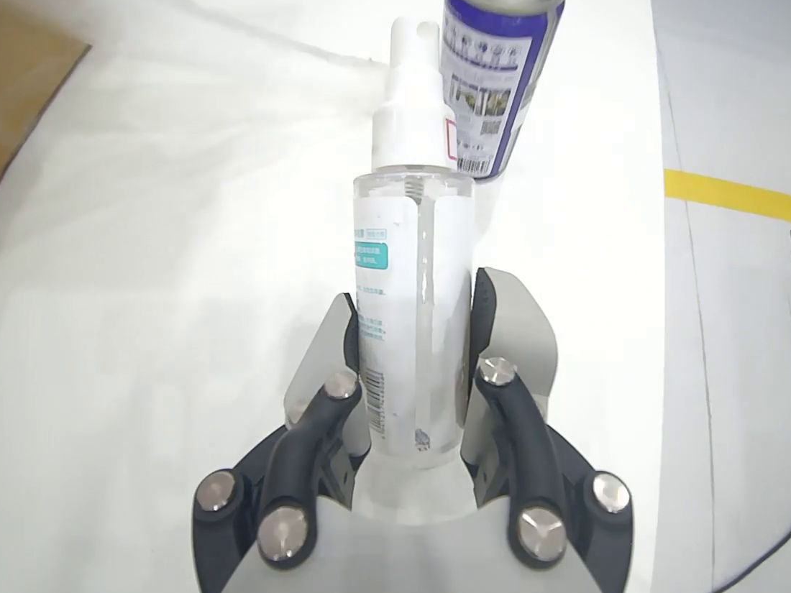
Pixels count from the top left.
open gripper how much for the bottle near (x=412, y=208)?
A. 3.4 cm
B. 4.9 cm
A.

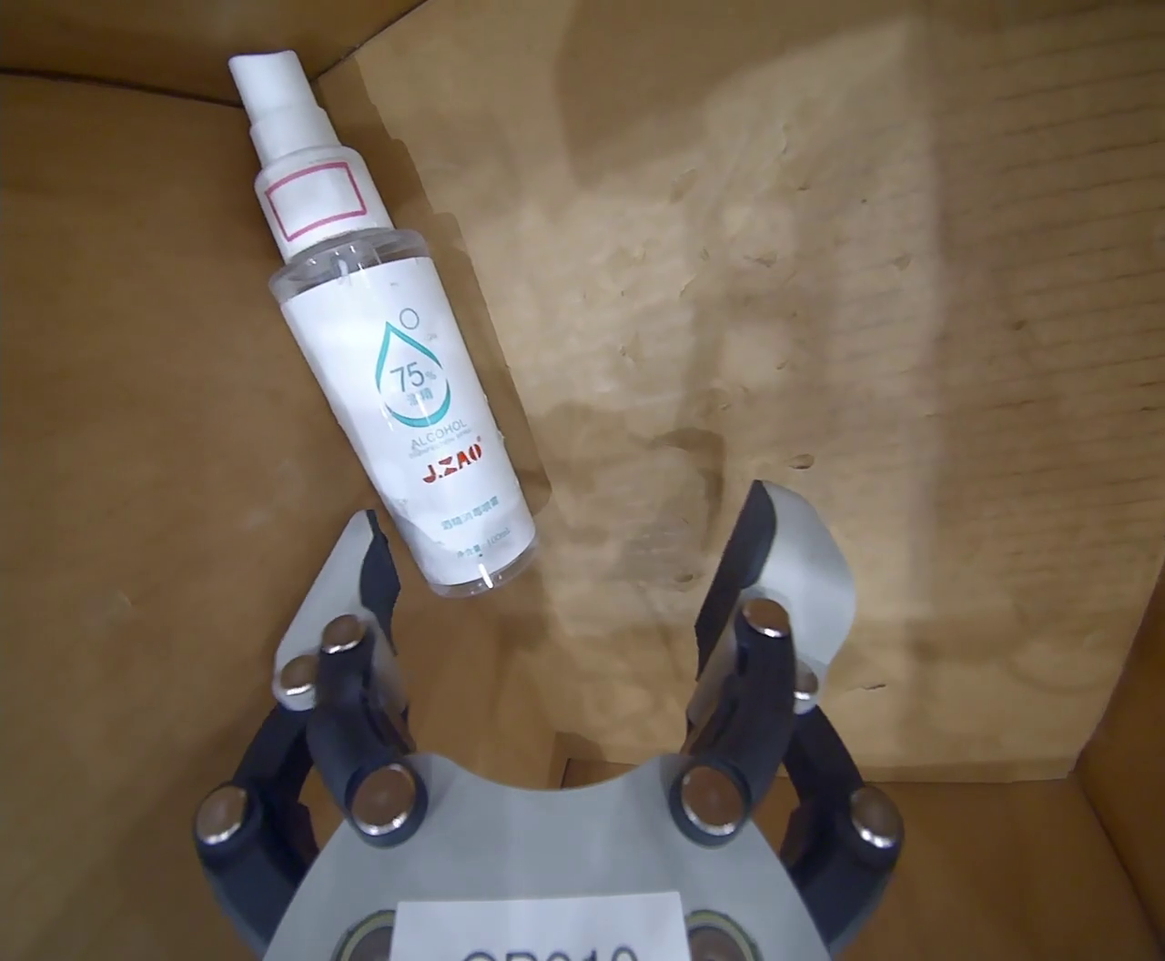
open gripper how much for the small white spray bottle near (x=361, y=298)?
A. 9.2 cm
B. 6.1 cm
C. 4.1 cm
C.

